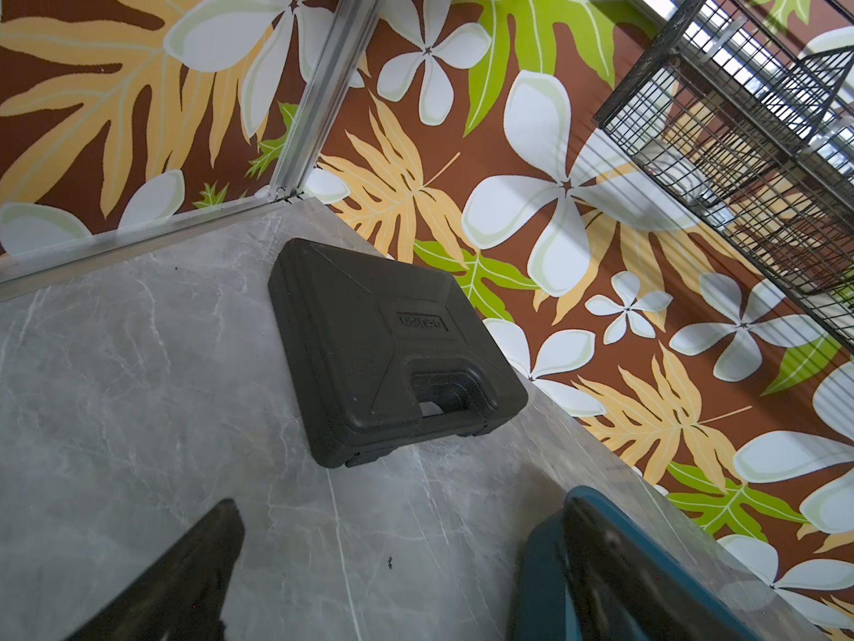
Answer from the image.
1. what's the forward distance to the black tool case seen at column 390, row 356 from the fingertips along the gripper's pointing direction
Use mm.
182 millimetres.
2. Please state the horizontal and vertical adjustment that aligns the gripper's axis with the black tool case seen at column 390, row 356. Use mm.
8 millimetres left, 69 millimetres down.
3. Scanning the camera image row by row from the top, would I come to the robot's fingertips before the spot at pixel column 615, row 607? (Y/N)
Y.
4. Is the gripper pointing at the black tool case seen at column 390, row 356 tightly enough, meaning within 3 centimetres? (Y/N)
N.
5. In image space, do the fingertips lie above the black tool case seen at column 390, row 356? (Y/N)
N.
